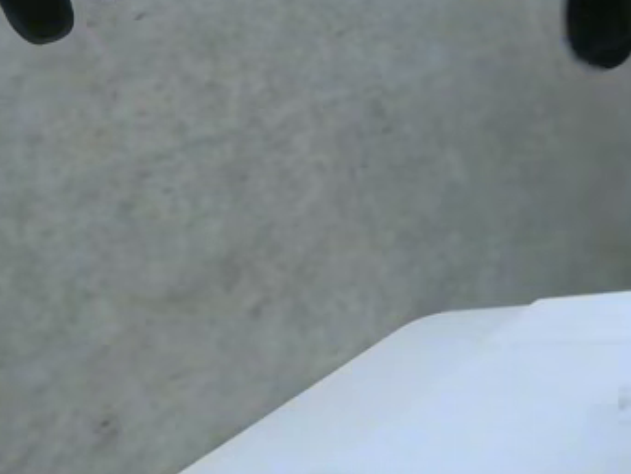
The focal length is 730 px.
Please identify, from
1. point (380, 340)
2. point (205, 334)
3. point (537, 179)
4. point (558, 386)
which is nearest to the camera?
point (558, 386)

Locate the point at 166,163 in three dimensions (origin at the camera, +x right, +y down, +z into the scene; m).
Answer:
(-0.154, -0.077, 0.754)

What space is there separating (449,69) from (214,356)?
22.89 inches

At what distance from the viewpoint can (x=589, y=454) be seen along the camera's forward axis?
0.468m

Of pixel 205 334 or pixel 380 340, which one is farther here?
pixel 380 340

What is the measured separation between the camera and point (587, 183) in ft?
4.236

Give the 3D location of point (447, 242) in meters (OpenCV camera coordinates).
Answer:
(0.186, 0.007, 1.022)

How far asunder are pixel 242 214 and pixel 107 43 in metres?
0.229

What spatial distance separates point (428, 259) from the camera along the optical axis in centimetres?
99.1

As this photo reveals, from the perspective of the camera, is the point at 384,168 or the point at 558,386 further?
the point at 384,168

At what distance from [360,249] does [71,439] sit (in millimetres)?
411

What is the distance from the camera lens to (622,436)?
1.557 ft

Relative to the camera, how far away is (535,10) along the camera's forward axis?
1.262m

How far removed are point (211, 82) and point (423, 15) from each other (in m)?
0.407

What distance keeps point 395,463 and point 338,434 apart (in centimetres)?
10.9

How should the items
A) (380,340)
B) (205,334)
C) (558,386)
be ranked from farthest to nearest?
(380,340), (205,334), (558,386)

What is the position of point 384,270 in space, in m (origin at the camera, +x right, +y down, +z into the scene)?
(0.089, 0.042, 0.936)

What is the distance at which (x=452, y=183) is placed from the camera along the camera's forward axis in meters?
1.049

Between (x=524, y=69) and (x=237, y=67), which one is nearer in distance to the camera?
(x=237, y=67)

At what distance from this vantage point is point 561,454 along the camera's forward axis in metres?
0.480

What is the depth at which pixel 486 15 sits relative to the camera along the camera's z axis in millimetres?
1158

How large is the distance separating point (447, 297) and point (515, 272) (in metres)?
0.169

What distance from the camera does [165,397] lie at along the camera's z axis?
718 mm
